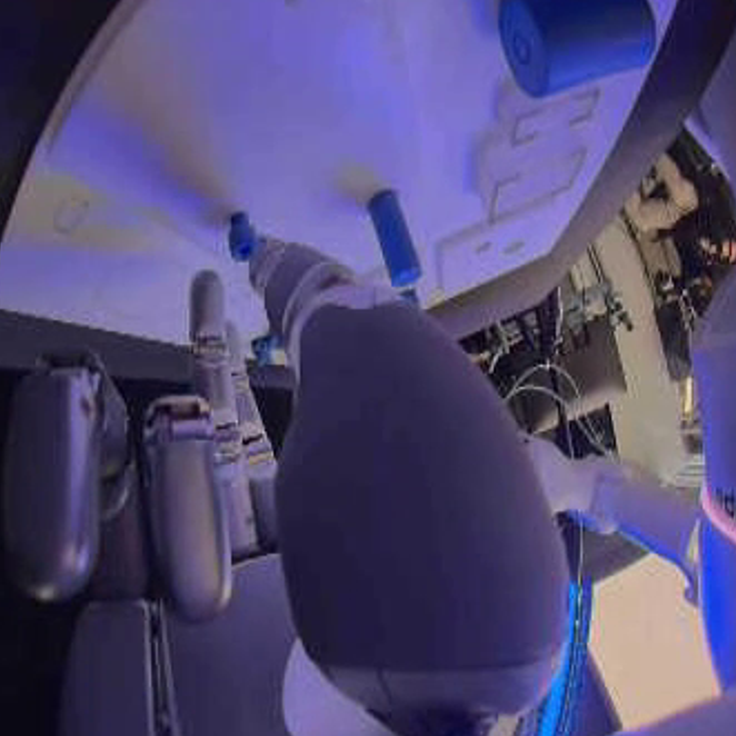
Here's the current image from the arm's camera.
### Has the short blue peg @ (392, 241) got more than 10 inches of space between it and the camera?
no

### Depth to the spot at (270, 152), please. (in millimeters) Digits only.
107

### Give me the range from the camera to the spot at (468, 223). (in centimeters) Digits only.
22.4

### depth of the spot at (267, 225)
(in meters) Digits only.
0.146

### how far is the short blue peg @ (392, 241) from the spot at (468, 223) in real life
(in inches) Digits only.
4.8

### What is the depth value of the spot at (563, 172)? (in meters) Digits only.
0.160

